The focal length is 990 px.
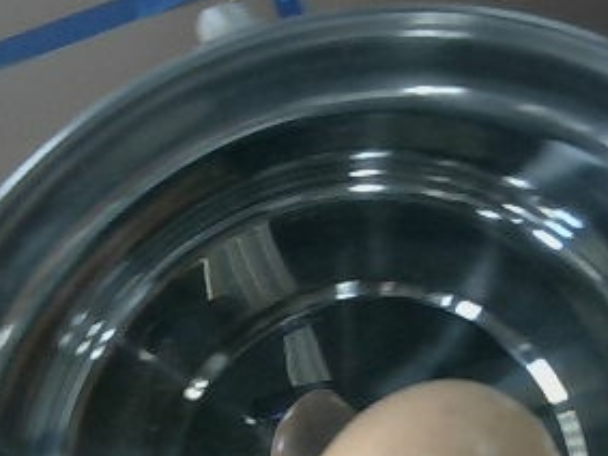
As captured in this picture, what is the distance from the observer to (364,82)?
23.7cm

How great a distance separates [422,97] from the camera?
23.9 cm

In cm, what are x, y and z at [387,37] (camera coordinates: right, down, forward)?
(1.9, -4.3, 23.0)

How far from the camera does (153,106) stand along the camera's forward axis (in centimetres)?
22.7

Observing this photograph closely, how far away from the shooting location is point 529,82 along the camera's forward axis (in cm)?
23.4

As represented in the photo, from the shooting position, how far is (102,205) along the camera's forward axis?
0.754ft

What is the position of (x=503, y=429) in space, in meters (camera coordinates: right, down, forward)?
(0.032, 0.032, 0.156)

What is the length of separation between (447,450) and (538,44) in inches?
4.45

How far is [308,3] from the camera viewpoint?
364mm

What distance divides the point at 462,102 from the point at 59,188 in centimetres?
9.6

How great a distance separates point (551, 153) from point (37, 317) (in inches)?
5.23

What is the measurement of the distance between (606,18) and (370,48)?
173mm

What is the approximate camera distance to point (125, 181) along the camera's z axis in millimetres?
232

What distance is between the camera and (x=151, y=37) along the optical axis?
1.182 ft

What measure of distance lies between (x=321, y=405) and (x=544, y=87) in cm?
9.7

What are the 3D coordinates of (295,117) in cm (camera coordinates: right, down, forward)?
(-0.2, -2.7, 24.3)

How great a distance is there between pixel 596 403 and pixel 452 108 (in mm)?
112

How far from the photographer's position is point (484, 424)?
0.156 metres
